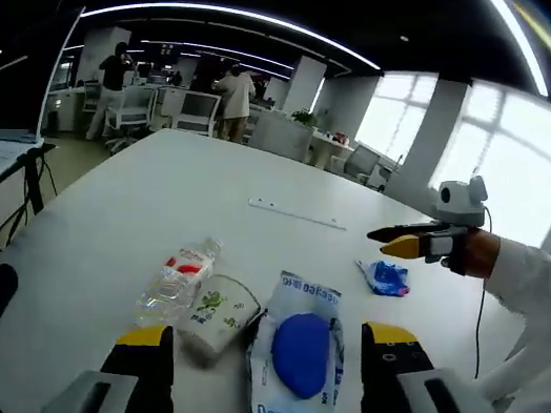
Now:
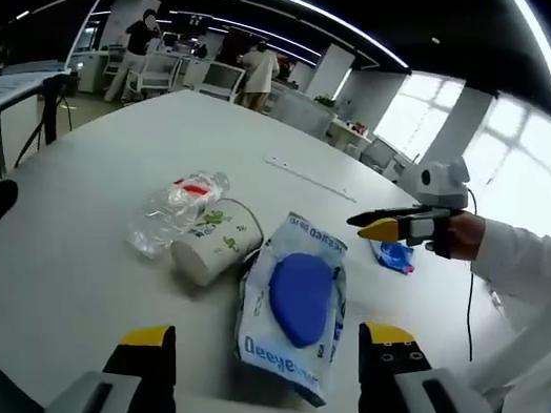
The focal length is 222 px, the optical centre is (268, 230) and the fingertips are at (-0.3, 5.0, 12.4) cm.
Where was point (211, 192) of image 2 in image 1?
[204, 267]
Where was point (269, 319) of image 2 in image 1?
[276, 384]
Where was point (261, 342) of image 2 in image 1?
[271, 405]
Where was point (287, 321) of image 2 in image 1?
[292, 380]
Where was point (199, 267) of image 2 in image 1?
[205, 347]
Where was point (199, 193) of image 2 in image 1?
[193, 272]
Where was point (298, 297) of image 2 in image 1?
[299, 357]
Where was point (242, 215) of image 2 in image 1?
[237, 292]
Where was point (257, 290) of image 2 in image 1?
[261, 361]
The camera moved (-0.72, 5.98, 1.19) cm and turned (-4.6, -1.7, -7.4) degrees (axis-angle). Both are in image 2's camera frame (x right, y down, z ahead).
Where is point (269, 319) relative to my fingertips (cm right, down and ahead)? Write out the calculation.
Same point in image 1: (276, 384)
Lens distortion: too large to triangulate
Depth ≈ 18.2 cm
Right of the camera ≈ 0.1 cm
Down from the camera ≈ 7.8 cm
Offset = (right, down, depth) - fingertips = (0.1, 7.8, 18.2) - (-0.3, 5.0, 12.4) = (0.4, 2.8, 5.8) cm
Would closing now pinch that exact spot? no
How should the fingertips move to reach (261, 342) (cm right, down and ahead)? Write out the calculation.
Same point in image 1: (271, 405)
Lens distortion: too large to triangulate
Depth ≈ 15.7 cm
Right of the camera ≈ -0.5 cm
Down from the camera ≈ 8.7 cm
Offset = (right, down, depth) - fingertips = (-0.5, 8.7, 15.7) - (-0.3, 5.0, 12.4) = (-0.2, 3.7, 3.3) cm
Would closing now pinch that exact spot? no
